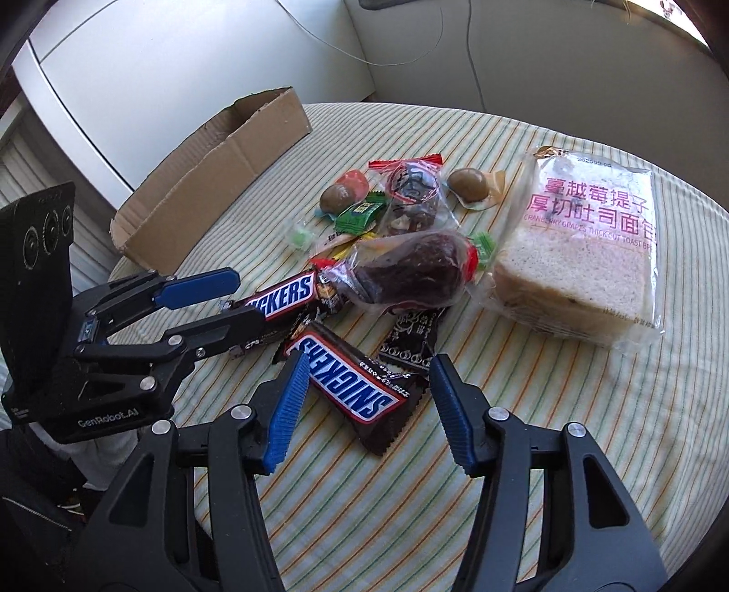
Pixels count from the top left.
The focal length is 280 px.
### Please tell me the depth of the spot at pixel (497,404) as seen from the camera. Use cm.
11.0 cm

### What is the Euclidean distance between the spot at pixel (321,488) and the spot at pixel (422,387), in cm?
7.0 cm

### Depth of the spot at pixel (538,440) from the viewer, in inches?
2.4 in

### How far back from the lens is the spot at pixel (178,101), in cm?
30.5 cm

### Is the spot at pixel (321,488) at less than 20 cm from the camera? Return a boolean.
true

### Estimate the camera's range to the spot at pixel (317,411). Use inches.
5.2 in

